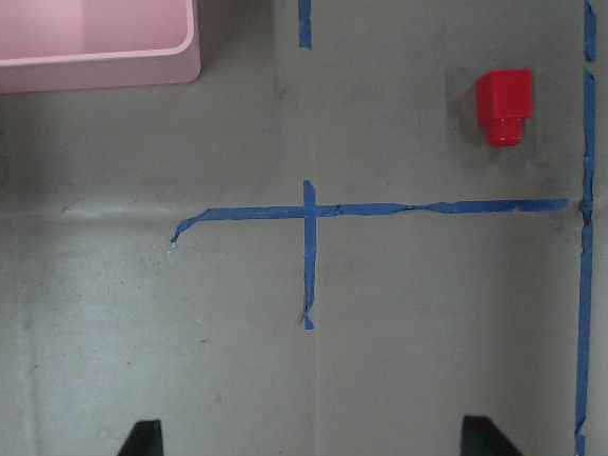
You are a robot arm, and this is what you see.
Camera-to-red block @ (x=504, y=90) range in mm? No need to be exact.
The red block @ (x=504, y=90) sits about 377mm away.
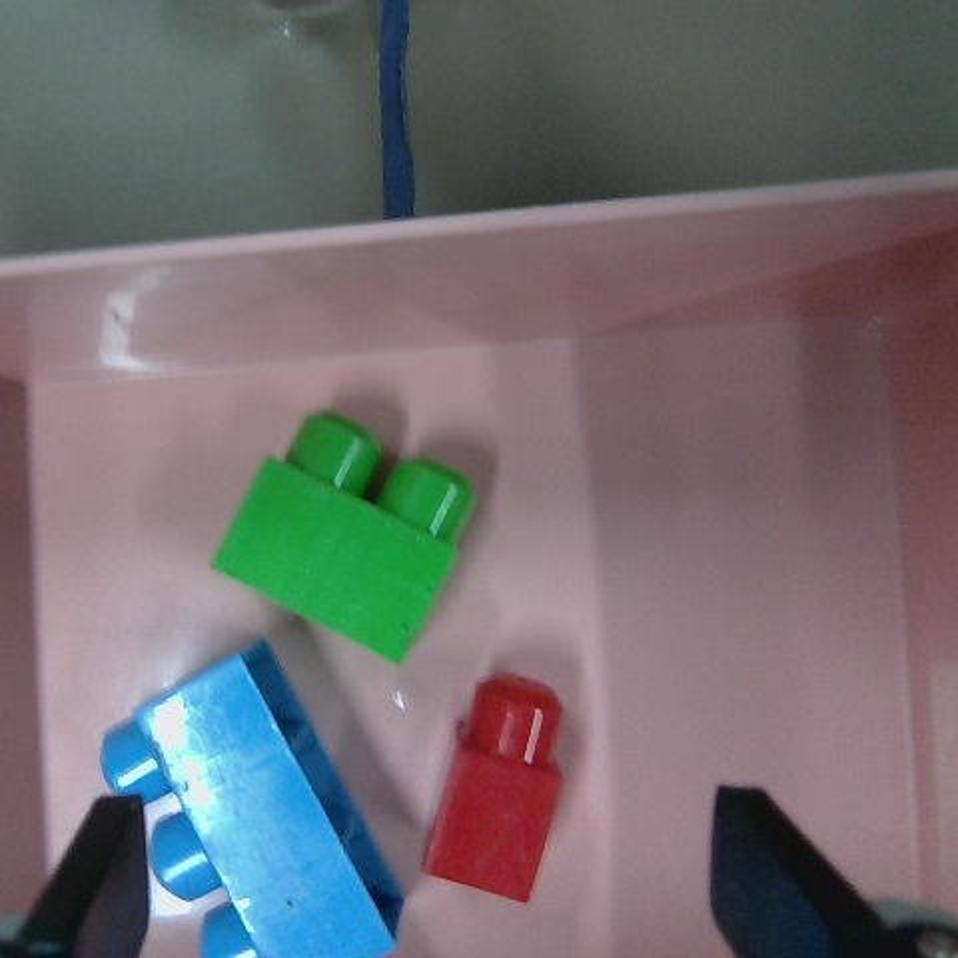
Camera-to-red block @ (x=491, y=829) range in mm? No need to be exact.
The red block @ (x=491, y=829) sits about 262mm away.
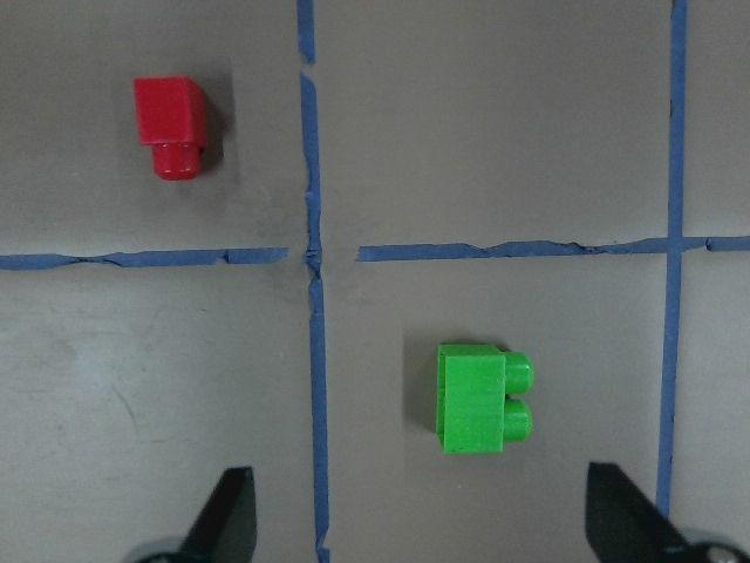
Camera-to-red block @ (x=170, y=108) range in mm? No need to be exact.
The red block @ (x=170, y=108) sits about 311mm away.
